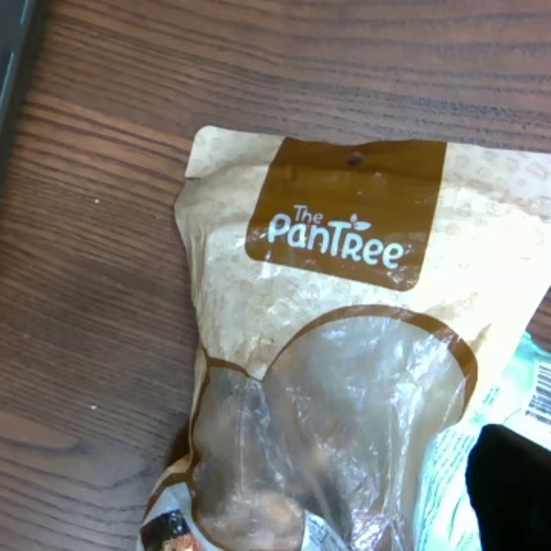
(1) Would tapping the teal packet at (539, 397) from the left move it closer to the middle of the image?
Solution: No.
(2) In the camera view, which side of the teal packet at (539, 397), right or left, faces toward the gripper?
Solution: Left.
